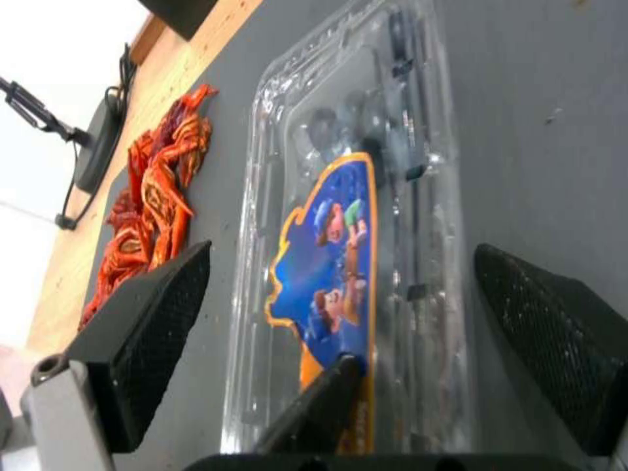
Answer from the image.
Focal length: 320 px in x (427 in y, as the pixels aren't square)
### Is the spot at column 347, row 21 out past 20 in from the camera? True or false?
False

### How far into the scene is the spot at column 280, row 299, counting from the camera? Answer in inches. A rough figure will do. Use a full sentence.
The distance between the lens and the spot at column 280, row 299 is 6 in.

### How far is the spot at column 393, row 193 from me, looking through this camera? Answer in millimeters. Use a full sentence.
The range from the camera to the spot at column 393, row 193 is 138 mm.

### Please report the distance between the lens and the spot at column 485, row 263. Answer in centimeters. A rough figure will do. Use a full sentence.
Looking through the camera, the spot at column 485, row 263 is about 11 cm away.

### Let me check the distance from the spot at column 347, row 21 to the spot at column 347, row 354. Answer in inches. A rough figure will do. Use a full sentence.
The distance from the spot at column 347, row 21 to the spot at column 347, row 354 is 6 in.

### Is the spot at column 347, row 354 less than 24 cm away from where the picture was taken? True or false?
True

